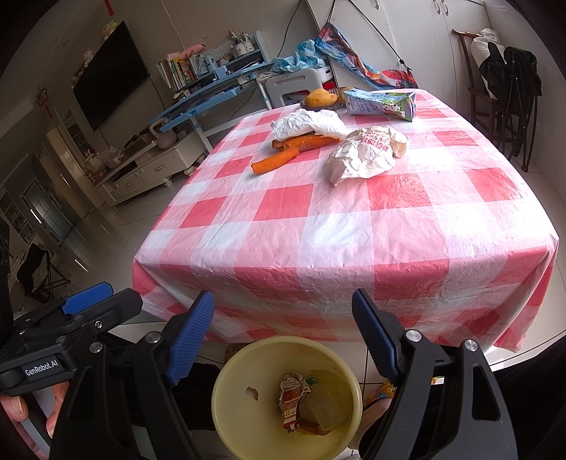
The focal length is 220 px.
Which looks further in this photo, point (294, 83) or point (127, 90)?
point (127, 90)

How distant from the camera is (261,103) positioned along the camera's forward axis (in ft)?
4.387

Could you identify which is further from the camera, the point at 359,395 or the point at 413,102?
the point at 413,102

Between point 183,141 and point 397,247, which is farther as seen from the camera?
point 183,141

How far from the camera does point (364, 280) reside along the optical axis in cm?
14.3

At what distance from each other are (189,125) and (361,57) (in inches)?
53.22

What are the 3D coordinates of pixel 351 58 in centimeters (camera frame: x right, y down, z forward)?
(36.1, -94.8, 82.1)

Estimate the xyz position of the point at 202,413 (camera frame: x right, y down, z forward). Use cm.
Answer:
(-12.9, 28.0, 24.5)

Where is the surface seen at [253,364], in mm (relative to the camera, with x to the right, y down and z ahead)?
(-49, 212, 317)

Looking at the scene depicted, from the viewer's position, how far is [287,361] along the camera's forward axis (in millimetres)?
364

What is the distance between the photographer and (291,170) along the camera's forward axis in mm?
262

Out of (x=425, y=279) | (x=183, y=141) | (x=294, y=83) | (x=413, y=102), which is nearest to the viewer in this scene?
(x=425, y=279)

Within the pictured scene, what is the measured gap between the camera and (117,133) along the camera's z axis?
5.495 feet

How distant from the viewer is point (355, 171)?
0.190m

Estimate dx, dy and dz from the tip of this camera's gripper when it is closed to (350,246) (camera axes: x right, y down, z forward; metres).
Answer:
(0.048, -0.030, 0.025)

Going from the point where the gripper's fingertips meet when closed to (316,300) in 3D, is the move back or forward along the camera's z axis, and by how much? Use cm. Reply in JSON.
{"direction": "forward", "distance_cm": 5.5}

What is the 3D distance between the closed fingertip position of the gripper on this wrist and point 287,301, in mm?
75

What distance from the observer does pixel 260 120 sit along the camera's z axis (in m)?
0.472

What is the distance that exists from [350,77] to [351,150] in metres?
1.140

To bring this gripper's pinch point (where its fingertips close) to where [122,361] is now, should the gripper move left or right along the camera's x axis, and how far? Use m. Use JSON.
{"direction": "left", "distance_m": 0.063}

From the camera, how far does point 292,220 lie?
0.196m

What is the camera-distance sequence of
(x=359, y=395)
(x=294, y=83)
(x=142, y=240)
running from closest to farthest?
(x=359, y=395)
(x=294, y=83)
(x=142, y=240)

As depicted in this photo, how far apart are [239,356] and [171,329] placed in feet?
0.835

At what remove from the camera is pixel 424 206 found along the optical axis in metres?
0.153

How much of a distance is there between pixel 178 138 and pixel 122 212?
3.717 ft

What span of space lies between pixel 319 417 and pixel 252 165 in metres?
0.458

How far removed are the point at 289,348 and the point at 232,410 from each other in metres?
0.150
